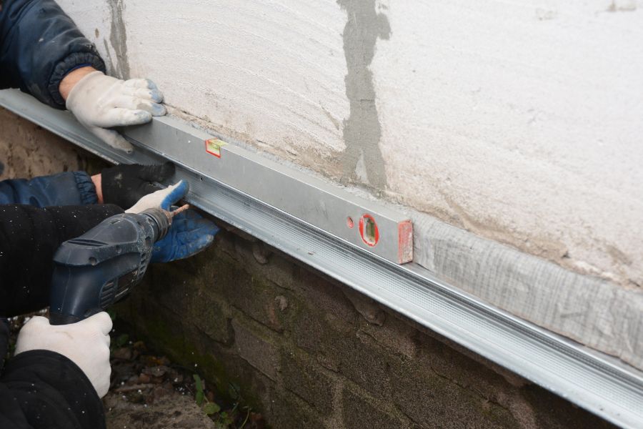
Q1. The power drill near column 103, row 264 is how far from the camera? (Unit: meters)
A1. 1.39 m from the camera.

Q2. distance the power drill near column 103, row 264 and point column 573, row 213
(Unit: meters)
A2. Roughly 0.71 m in a straight line.

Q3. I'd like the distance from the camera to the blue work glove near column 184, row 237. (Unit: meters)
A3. That's 1.67 m.

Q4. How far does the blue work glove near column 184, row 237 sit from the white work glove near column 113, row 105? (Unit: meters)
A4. I get 0.27 m.

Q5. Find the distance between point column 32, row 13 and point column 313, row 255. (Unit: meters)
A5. Around 0.75 m.

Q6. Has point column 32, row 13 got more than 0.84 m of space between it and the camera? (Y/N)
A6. Y

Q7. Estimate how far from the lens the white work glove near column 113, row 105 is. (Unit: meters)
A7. Its depth is about 1.64 m.

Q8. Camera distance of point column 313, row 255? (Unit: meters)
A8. 1.41 m or so.

